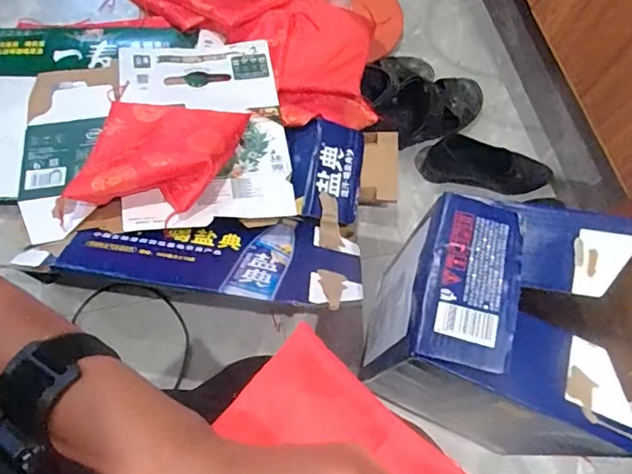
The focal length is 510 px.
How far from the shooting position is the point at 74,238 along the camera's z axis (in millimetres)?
676

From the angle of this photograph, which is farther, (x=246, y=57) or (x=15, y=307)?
(x=246, y=57)

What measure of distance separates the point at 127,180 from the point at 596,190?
81.6cm

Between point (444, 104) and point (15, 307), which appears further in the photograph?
point (444, 104)

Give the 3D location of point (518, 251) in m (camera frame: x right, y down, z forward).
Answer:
(0.216, 0.016, 0.564)

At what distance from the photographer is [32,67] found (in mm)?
852

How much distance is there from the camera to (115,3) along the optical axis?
96.6 centimetres

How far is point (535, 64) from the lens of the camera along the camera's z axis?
102.8 centimetres

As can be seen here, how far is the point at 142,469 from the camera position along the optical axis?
8.31 inches

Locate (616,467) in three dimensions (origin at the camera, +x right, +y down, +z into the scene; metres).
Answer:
(0.454, 0.351, 0.805)

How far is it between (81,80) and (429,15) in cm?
69.8

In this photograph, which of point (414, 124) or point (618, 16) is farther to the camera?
point (414, 124)

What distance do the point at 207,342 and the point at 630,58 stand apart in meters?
0.744

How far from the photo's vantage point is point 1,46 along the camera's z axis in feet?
2.865

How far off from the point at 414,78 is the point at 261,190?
0.366 meters

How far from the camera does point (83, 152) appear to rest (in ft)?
2.550

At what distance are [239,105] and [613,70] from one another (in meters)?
0.570

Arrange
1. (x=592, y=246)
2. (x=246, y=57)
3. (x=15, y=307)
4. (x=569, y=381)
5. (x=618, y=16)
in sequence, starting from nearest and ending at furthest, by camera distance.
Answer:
(x=15, y=307) < (x=569, y=381) < (x=592, y=246) < (x=618, y=16) < (x=246, y=57)

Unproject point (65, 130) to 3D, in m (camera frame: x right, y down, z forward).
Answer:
(-0.401, -0.170, 0.798)

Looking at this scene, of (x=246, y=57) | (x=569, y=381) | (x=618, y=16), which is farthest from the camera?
(x=246, y=57)

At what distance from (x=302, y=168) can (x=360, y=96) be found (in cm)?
17.1

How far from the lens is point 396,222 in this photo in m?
0.907

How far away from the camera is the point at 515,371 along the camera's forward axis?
516 mm
